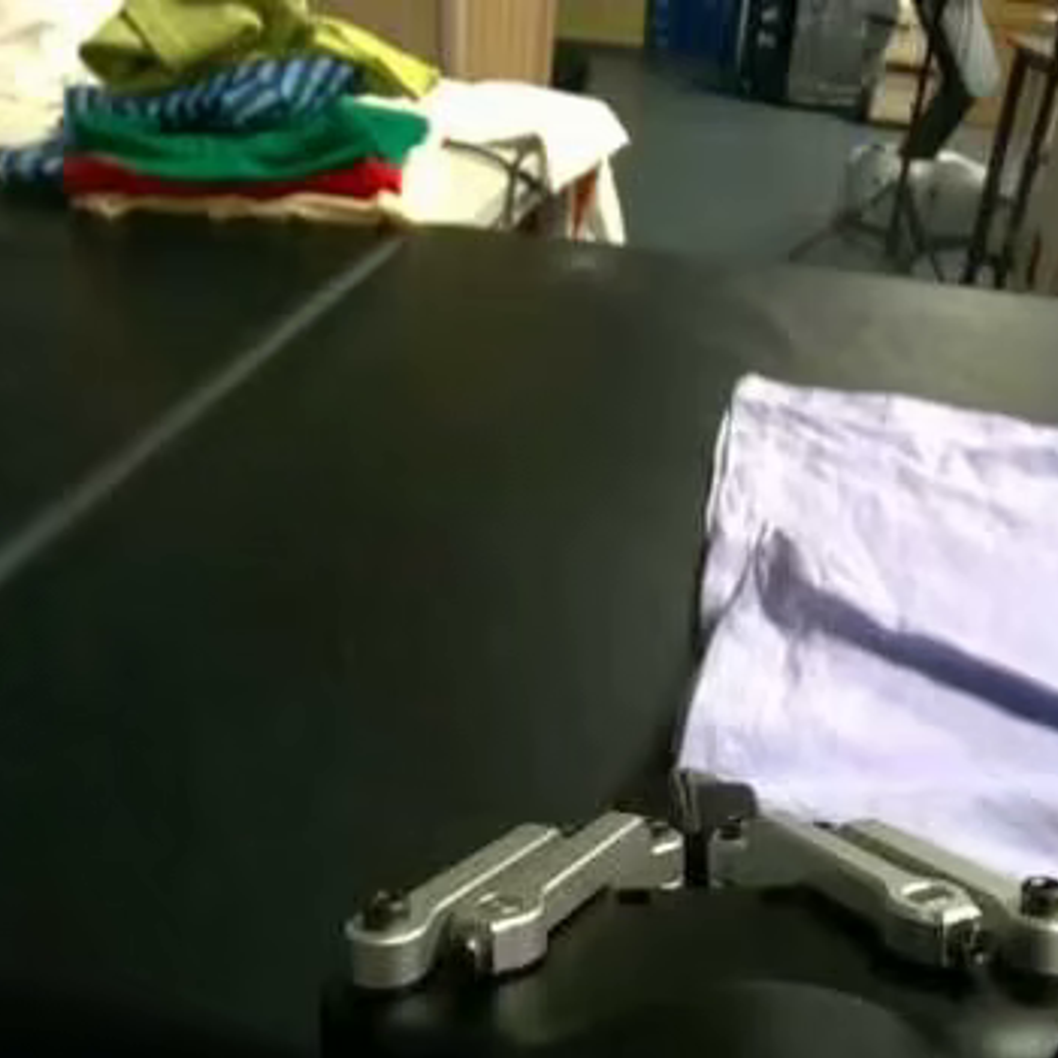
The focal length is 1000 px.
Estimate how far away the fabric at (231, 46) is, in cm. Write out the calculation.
True span: about 22.3 cm
Endpoints: (86, 45), (397, 48)
Span in the image = sqrt((397 - 86)^2 + (48 - 45)^2) = 311 px
Distance from the camera = focal length * true span / span in the image = 1000 * 22.3 / 311 = 71.7 cm
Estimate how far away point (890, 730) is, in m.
0.295
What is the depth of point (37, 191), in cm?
69.1
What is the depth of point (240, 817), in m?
0.257
